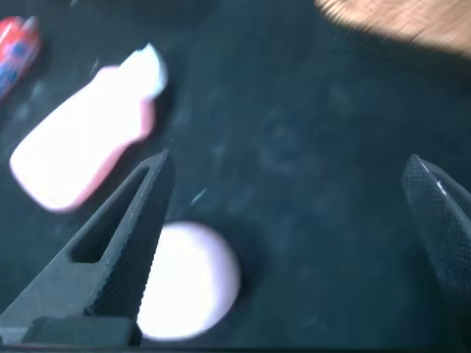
Input: The pink bottle near 80,137 width?
Output: approx. 0.049 m
Input: Depth to the pink bottle near 80,137, please.
Output: approx. 0.204 m
Input: What's the distance to the bun near 187,284 from the camera position?
Output: approx. 0.177 m
Input: How long is the pink bottle near 80,137 physically?
Output: approx. 0.124 m
